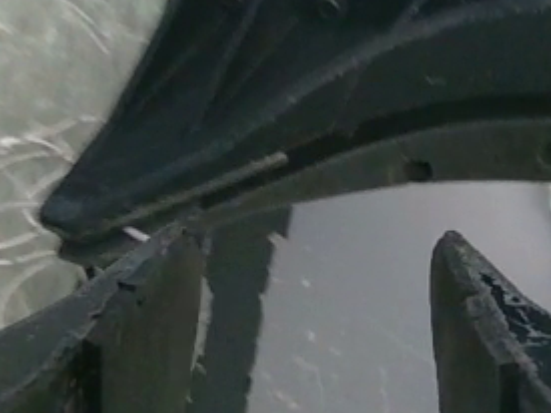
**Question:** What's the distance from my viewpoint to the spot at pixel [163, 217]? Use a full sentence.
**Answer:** Looking through the camera, the spot at pixel [163, 217] is about 19.0 cm away.

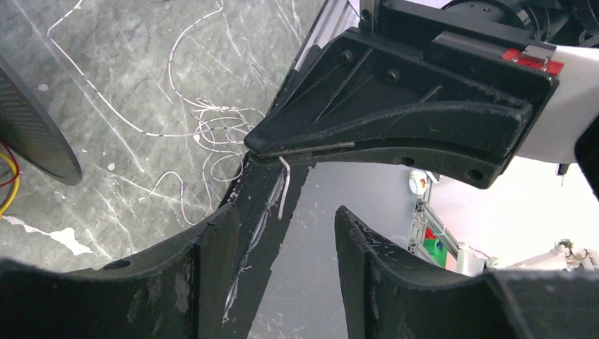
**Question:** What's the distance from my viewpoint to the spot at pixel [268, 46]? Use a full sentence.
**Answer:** Looking through the camera, the spot at pixel [268, 46] is about 50.6 cm away.

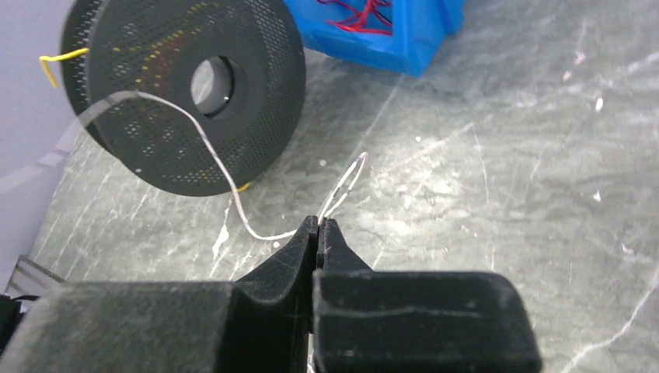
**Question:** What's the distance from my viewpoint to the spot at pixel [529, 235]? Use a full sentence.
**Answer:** Looking through the camera, the spot at pixel [529, 235] is about 23.2 cm away.

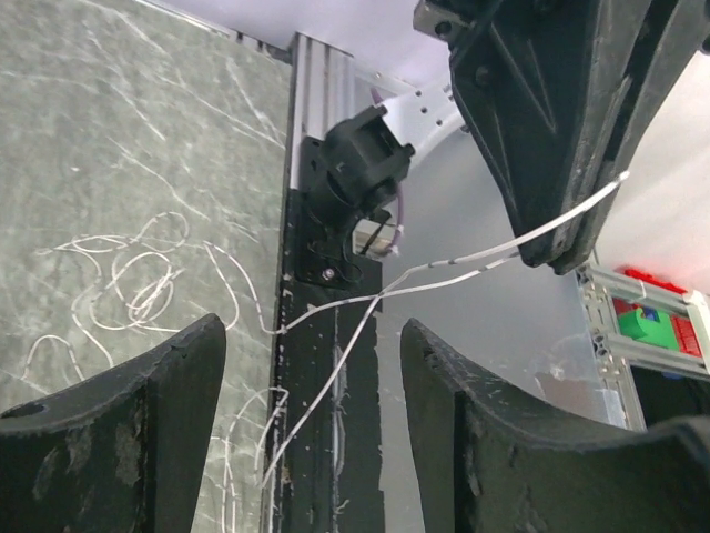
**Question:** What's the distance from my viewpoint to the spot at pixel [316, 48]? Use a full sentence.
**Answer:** Looking through the camera, the spot at pixel [316, 48] is about 69.3 cm away.

